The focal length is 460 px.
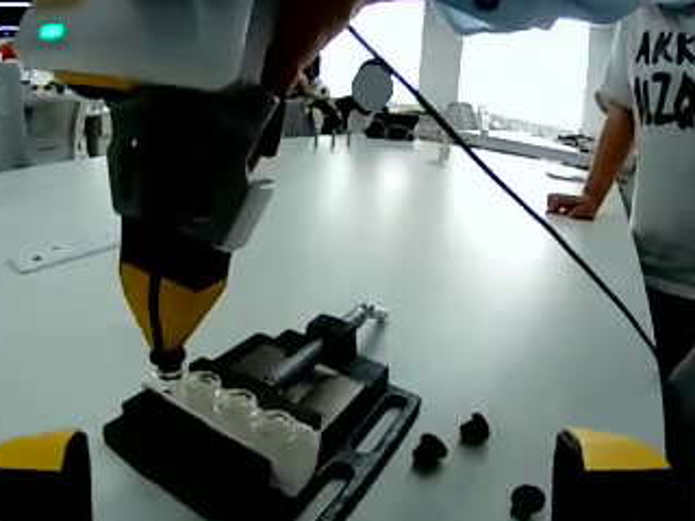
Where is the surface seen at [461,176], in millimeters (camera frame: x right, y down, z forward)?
(297, -215, 1150)

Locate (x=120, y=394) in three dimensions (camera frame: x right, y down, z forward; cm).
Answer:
(-14.8, 9.0, 26.6)

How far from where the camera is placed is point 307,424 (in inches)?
8.22

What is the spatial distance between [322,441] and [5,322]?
29.4cm

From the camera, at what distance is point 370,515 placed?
0.677 feet

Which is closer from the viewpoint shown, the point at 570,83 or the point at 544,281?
the point at 544,281

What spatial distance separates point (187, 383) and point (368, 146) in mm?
1476

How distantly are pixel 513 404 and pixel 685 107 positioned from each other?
693 millimetres

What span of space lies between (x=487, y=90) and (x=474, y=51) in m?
0.497

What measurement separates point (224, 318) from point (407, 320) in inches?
6.35

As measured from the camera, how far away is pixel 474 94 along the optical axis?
15.484 feet

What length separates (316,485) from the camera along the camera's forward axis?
0.714ft

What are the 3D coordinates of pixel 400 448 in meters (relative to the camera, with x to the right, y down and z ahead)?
(0.032, 0.112, 0.255)

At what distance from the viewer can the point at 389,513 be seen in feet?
0.683

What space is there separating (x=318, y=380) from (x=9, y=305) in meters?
0.298

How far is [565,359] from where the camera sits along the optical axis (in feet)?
1.173

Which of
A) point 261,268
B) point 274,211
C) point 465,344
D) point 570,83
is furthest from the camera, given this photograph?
point 570,83

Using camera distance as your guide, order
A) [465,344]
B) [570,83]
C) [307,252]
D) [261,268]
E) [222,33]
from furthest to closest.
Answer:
[570,83], [307,252], [261,268], [465,344], [222,33]

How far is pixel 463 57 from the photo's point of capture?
470.3 centimetres

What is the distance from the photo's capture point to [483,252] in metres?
0.605

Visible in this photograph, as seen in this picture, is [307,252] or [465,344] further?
[307,252]

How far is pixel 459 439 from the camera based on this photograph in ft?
0.870

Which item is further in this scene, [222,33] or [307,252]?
[307,252]
